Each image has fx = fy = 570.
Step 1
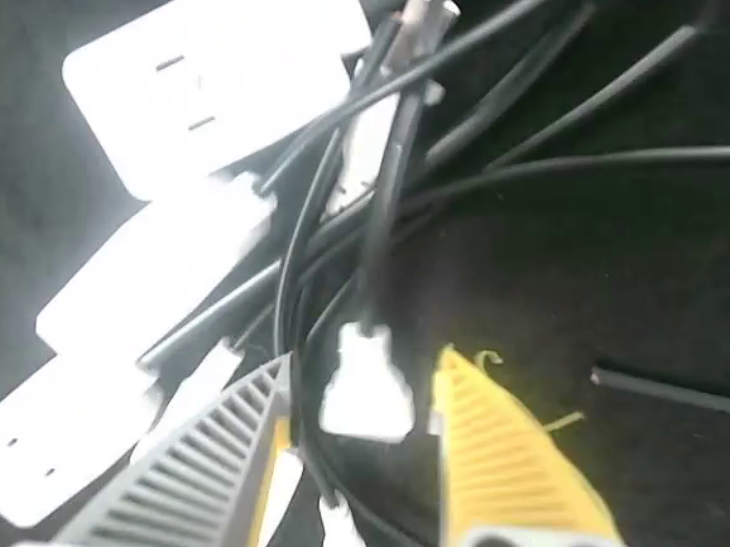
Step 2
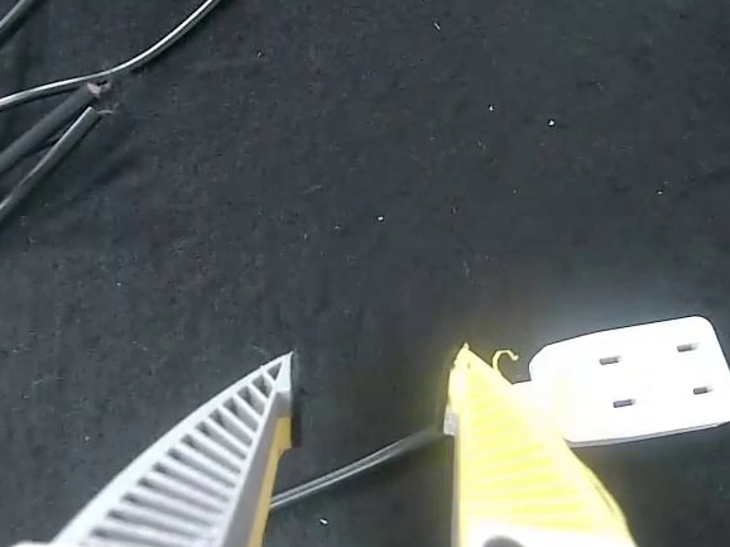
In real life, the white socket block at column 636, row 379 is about 0.05 metres long.
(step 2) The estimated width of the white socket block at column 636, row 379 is 0.03 metres.
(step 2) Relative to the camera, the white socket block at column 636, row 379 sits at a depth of 0.16 metres.
